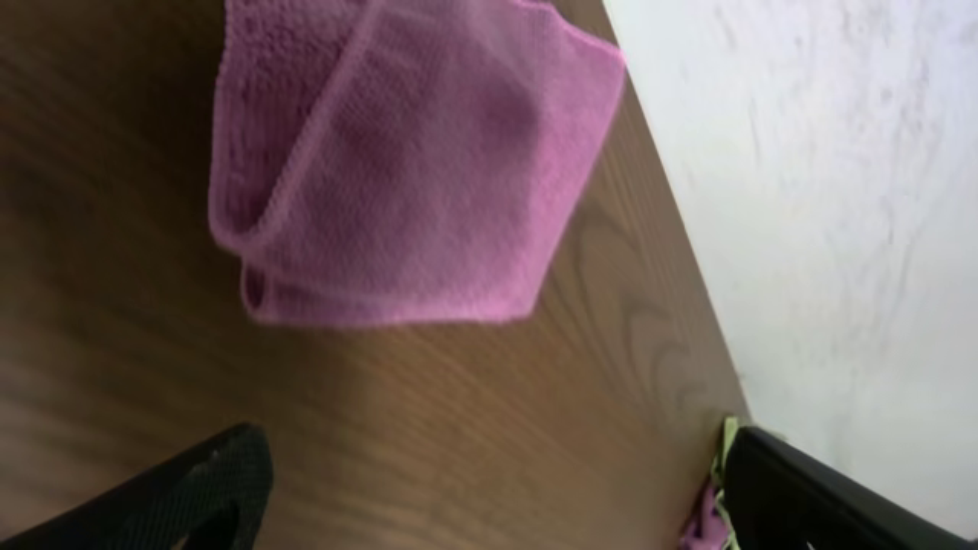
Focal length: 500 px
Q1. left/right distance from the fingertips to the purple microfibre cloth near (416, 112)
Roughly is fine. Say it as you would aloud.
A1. Twenty millimetres left

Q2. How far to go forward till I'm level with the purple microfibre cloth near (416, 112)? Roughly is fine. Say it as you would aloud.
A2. Sixty-eight millimetres

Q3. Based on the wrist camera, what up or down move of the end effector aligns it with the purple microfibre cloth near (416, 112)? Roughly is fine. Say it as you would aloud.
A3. Fifty-three millimetres up

